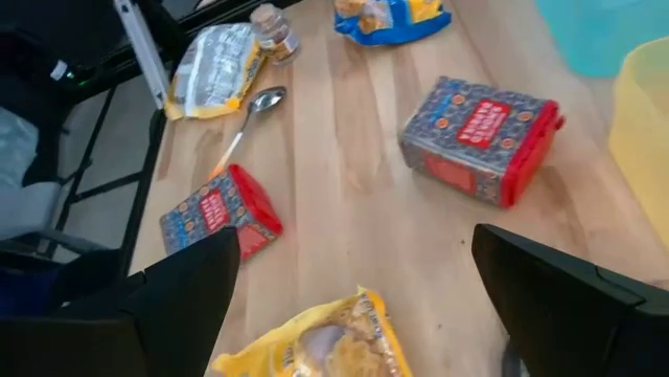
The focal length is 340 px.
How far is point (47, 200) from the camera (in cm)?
63.4
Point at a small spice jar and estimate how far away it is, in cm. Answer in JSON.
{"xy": [275, 36], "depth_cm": 38.2}
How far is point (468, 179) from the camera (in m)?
0.222
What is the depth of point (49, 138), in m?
2.324
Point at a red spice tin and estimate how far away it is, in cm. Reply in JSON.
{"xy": [477, 135], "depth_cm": 21.6}
